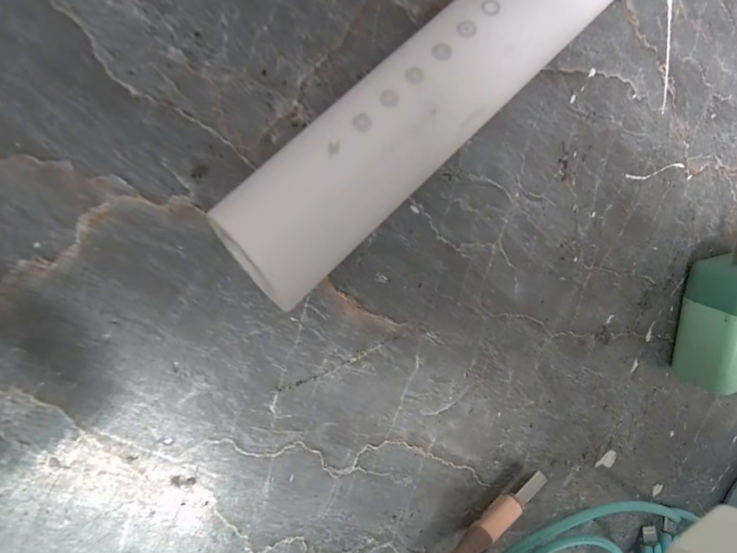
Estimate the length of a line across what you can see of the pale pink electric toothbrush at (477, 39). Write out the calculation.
Actual size ≈ 2.3 cm
Opposite edges: (448, 5), (521, 89)
Apparent size = √((521 − 448)² + (89 − 5)²) = 111 px
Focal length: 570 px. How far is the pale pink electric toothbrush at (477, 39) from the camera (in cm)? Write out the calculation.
Distance from the camera = focal length × actual size / apparent size = 570 × 2.3 / 111 = 11.8 cm
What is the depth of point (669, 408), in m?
0.250
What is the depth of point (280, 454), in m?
0.149
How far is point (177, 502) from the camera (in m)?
0.137
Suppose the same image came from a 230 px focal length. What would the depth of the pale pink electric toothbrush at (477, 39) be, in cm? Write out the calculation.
Distance from the camera = focal length × actual size / apparent size = 230 × 2.3 / 111 = 4.8 cm
